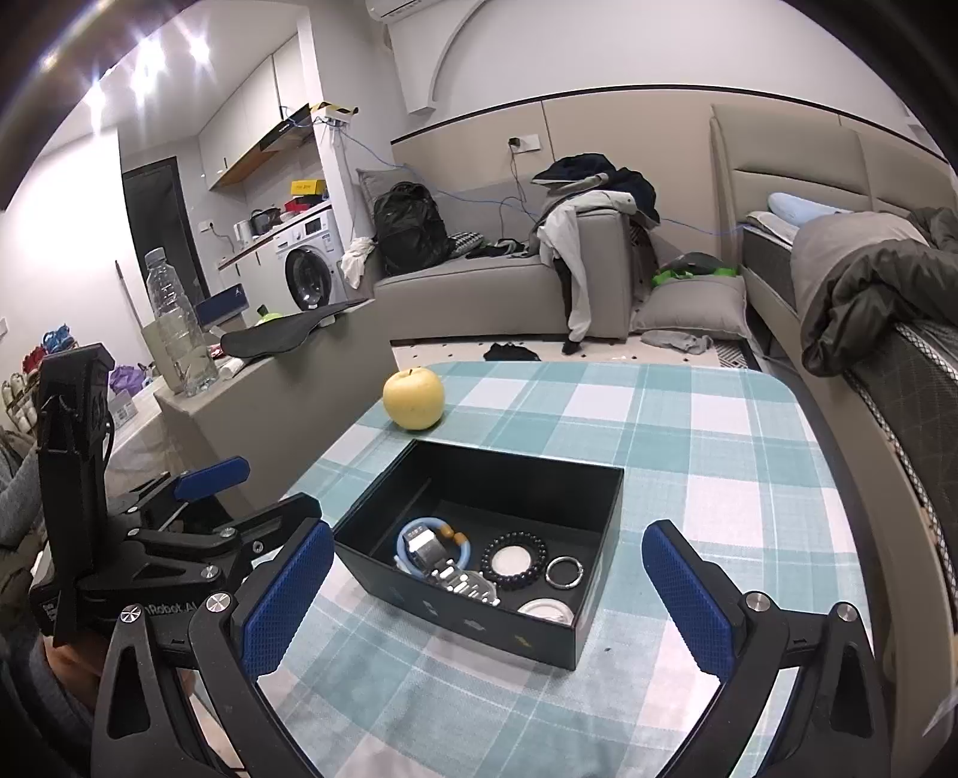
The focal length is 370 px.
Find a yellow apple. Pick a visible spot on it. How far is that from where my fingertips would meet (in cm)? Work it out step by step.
Where the fingertips would meet: at (493, 516), depth ≈ 12.9 cm
Yellow apple: at (414, 395), depth ≈ 41.4 cm
Ahead = object depth − fingertip depth = 41.4 − 12.9 = 28.5 cm
Right of the fingertips ≈ -8.8 cm
Down from the fingertips ≈ -5.8 cm
Straight-line distance = √(ahead² + right² + down²) = √(28.5² + (-8.8)² + (-5.8)²) = 30.4 cm
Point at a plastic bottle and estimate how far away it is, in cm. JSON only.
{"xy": [181, 336], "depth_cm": 36.0}
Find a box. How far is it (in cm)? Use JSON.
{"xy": [487, 495], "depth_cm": 30.5}
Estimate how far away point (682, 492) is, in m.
0.287
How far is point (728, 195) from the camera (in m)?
1.215
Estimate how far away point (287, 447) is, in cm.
45.6
